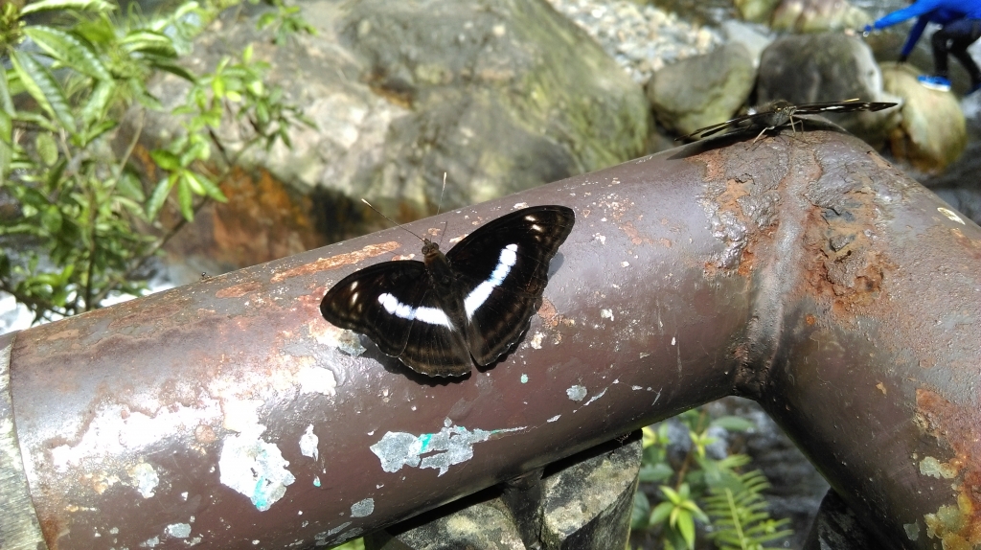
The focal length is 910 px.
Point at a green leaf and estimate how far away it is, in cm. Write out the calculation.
Pixel: (68, 51)
Edge pixels: (28, 27), (111, 78)
Apparent size = sqrt((111 - 28)^2 + (78 - 27)^2) = 97 px
Actual size: about 7.5 cm
Depth = focal length * actual size / apparent size = 910 * 7.5 / 97 = 70.4 cm
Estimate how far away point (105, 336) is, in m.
0.48
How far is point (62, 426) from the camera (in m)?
0.45
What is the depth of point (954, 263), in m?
0.49
